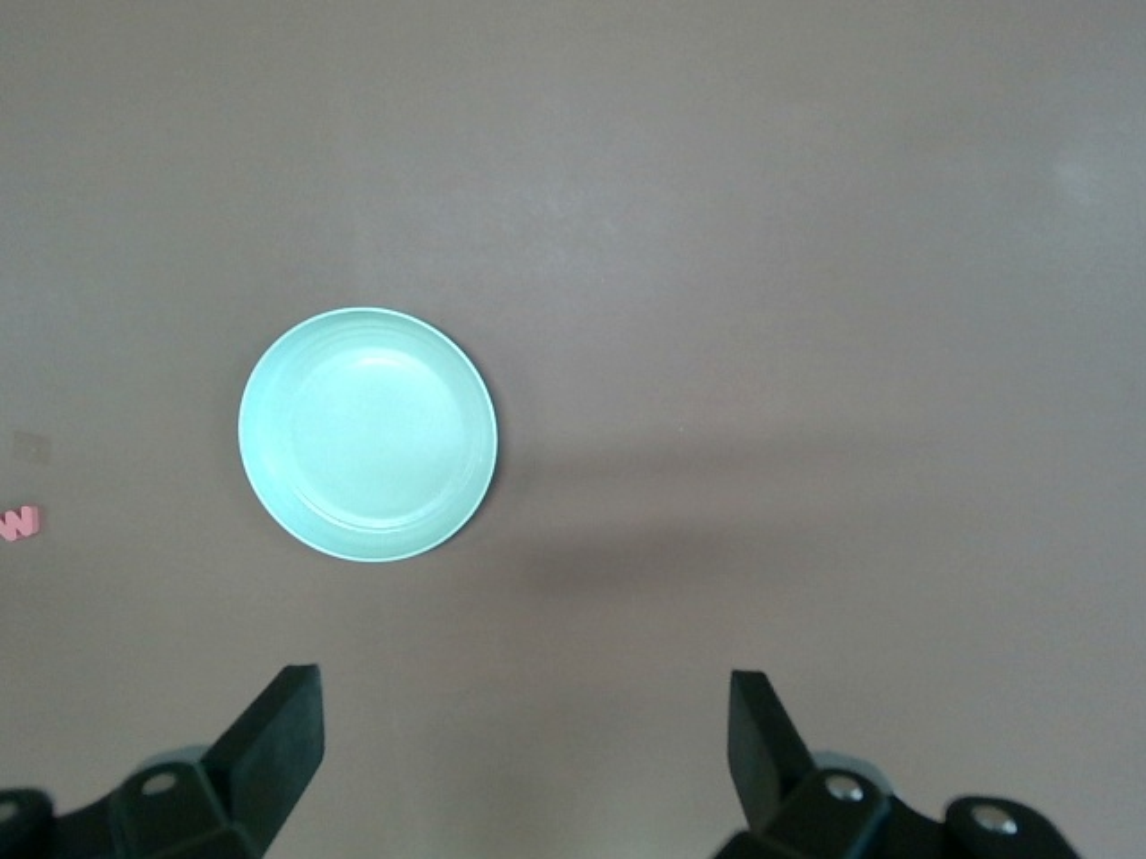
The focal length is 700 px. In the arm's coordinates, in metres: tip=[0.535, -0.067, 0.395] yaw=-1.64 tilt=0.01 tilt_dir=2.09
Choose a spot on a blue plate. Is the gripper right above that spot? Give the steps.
Blue plate: pixel (367, 425)
Where the gripper would land: (564, 446)
Offset right in the picture ≈ -0.155 m
Offset up in the picture ≈ 0.020 m
Picture right, in the arm's axes = (cos(yaw), sin(yaw)) = (cos(-1.64), sin(-1.64)) = (-0.069, -0.998)
Picture up, in the arm's axes = (-sin(yaw), cos(yaw)) = (0.998, -0.069)
Move = offset right · picture right + offset up · picture up = -0.155 · (-0.069, -0.998) + 0.020 · (0.998, -0.069) = (0.031, 0.153) m
Target = tip + move = (0.535, -0.067) + (0.031, 0.153) = (0.566, 0.086) m
Length of the move = √(0.031² + 0.153²) = 0.156 m
Lined up (within 0.02 m)? 0.156 ≥ 0.02, so no
